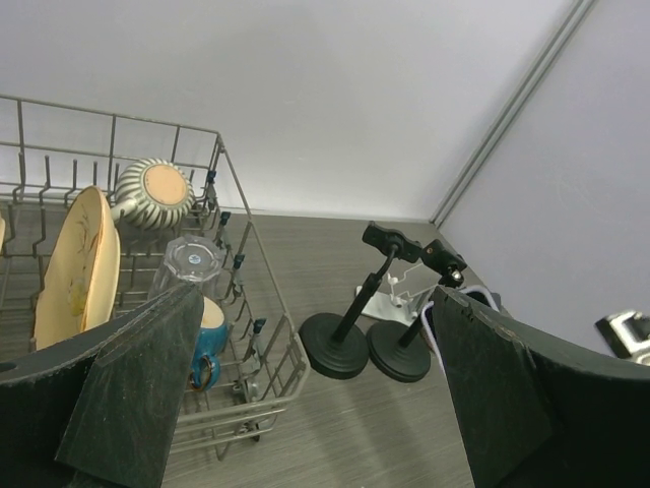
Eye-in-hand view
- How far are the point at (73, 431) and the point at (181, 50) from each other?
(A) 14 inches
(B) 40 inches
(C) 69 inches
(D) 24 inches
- (D) 24 inches
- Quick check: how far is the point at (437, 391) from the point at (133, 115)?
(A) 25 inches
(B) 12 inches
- (A) 25 inches
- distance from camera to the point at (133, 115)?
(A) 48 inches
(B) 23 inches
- (B) 23 inches
